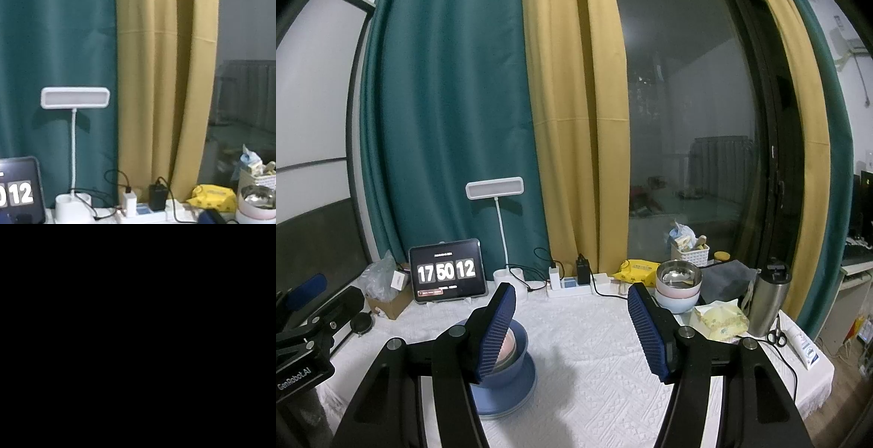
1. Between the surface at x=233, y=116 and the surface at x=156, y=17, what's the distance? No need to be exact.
27 inches
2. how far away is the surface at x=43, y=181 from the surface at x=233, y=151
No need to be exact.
I get 33 inches.
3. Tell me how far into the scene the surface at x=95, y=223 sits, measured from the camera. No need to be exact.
24 inches.
